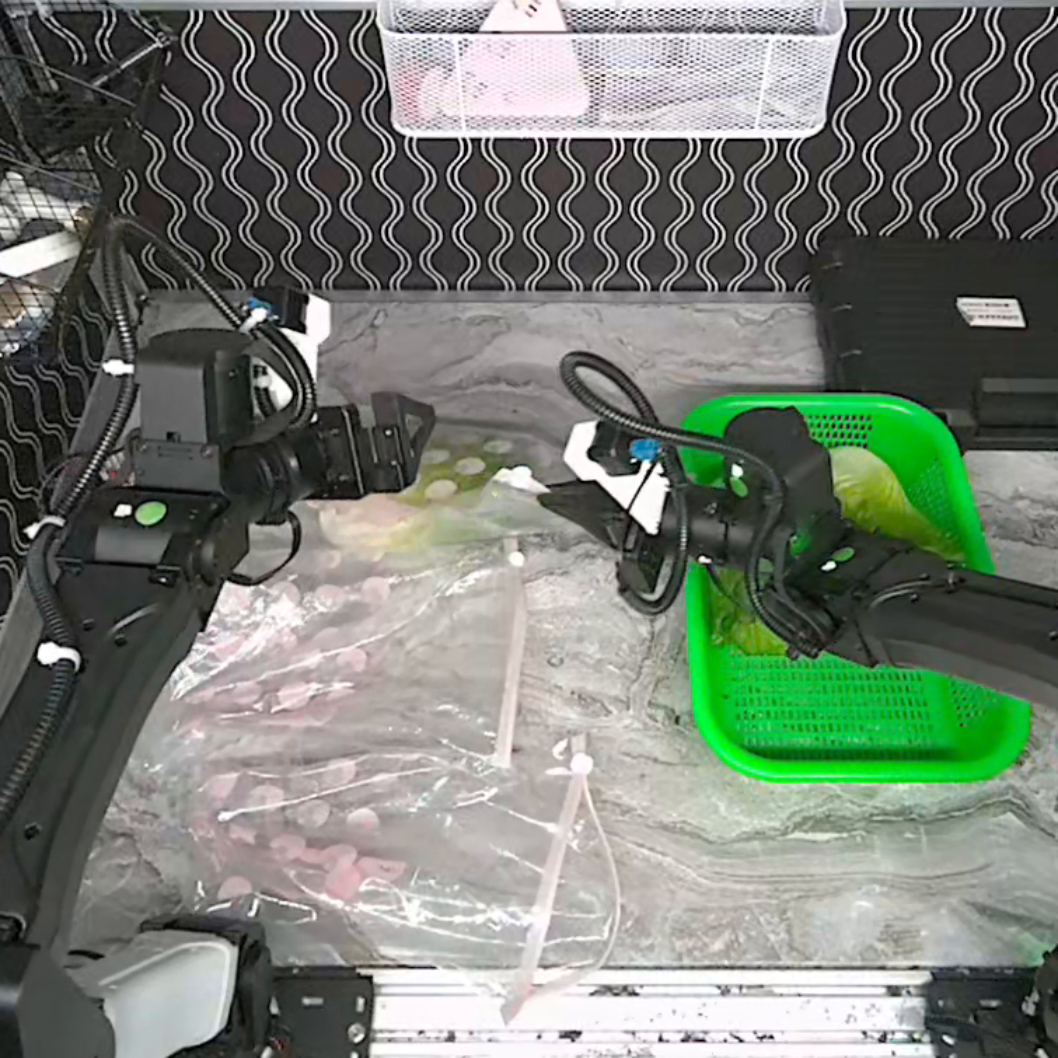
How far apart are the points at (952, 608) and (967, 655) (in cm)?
2.7
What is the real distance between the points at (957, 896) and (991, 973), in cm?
5.6
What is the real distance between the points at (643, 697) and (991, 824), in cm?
30.1
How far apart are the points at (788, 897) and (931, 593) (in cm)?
34.6
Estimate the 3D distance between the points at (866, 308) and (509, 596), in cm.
49.1
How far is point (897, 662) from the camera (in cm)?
63.5
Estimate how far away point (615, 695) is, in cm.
92.1
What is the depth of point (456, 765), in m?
0.85
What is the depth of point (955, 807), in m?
0.86
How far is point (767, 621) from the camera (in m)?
0.69
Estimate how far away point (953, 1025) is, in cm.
75.7
